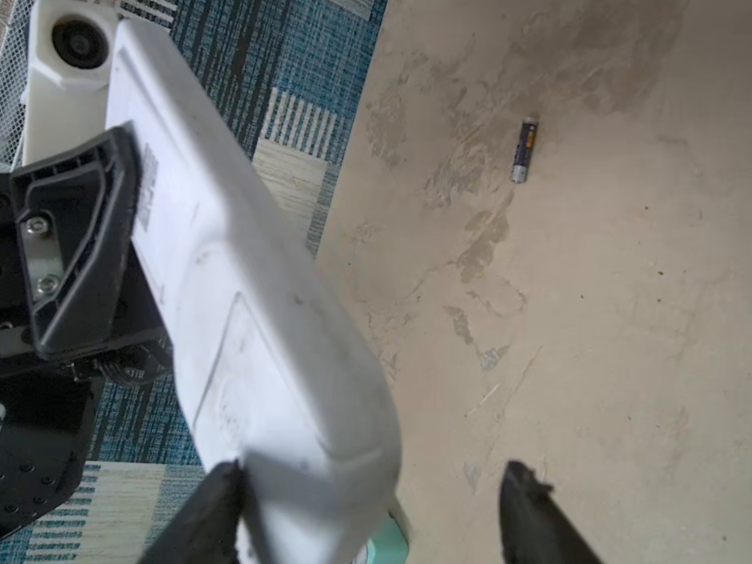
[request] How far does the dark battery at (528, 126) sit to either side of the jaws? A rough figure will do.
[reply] Right 11 cm.
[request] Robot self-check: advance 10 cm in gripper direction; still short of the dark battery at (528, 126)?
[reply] Yes.
